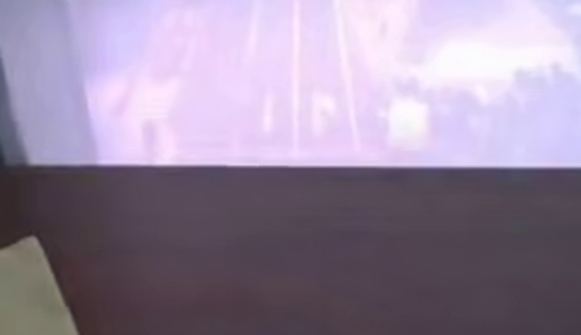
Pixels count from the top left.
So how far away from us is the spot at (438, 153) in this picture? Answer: 71.7 centimeters
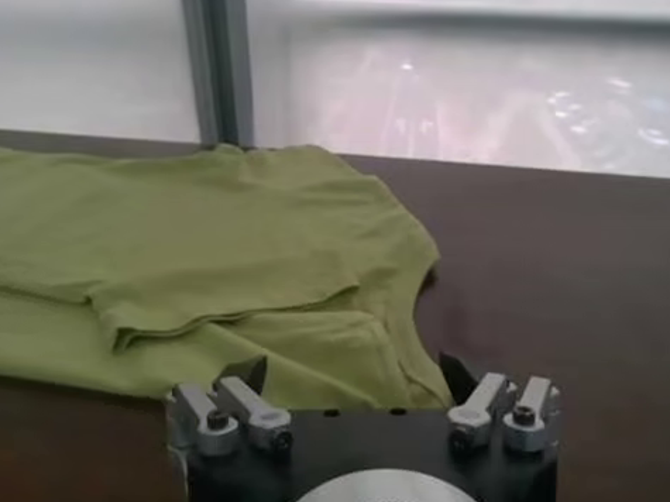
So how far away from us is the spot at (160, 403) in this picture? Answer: 26.7 centimeters
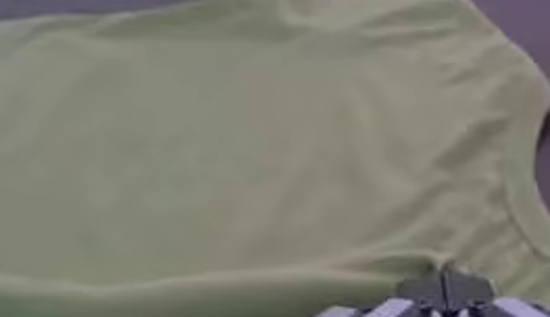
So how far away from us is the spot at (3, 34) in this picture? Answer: 67.0 centimeters
